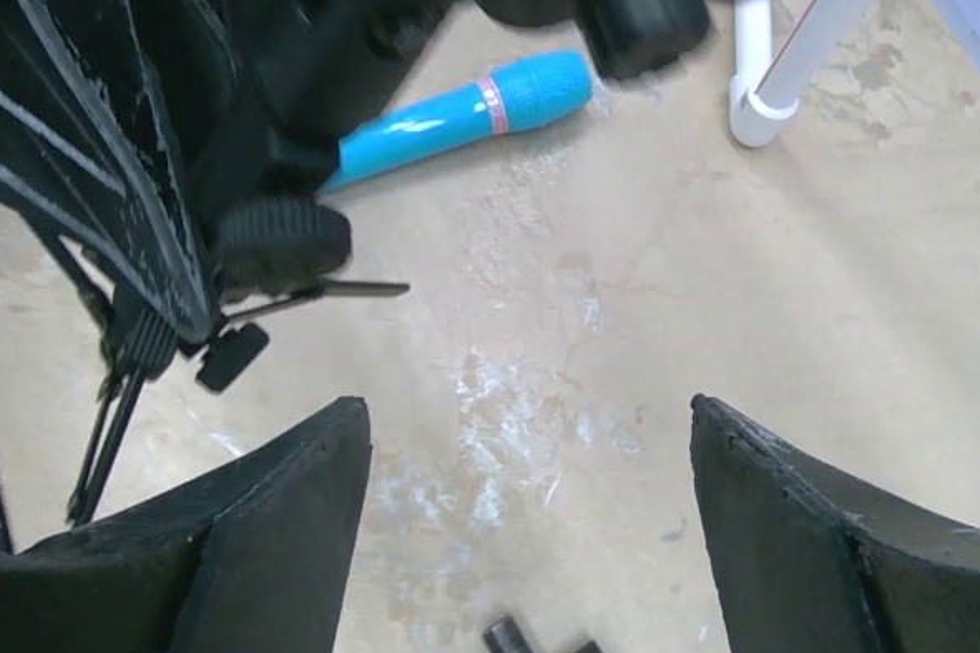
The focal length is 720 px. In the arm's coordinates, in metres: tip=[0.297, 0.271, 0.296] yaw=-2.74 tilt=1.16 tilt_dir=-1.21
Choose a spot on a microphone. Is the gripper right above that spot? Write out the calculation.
Microphone: pixel (462, 118)
Where the gripper would land: (482, 501)
Gap right in the image ≈ -0.020 m
Gap up in the image ≈ 0.227 m
Image right, in the arm's axes = (cos(yaw), sin(yaw)) = (cos(-2.74), sin(-2.74)) = (-0.920, -0.391)
Image up, in the arm's axes = (-sin(yaw), cos(yaw)) = (0.391, -0.920)
Move = gap right × image right + gap up × image up = -0.020 × (-0.920, -0.391) + 0.227 × (0.391, -0.920) = (0.107, -0.201) m
Goal = tip + move = (0.297, 0.271) + (0.107, -0.201) = (0.404, 0.070) m
Length of the move = √(0.107² + (-0.201)²) = 0.228 m
Lined up (within 0.02 m)? 0.228 ≥ 0.02, so no
